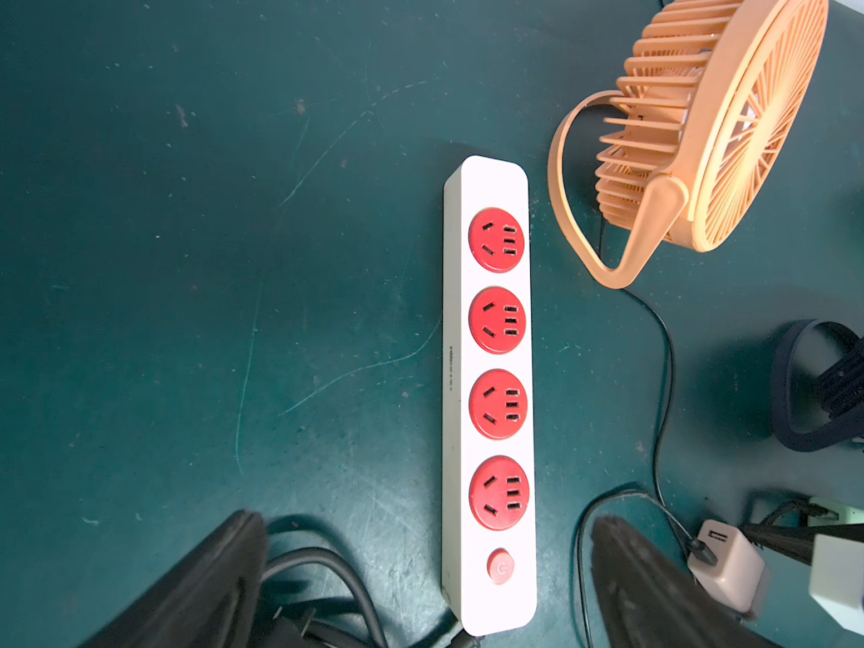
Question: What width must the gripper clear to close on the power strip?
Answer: 5.0 cm

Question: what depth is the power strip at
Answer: 20.0 cm

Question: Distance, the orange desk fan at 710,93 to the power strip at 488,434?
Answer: 18.5 cm

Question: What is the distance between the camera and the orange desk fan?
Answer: 17.2 cm

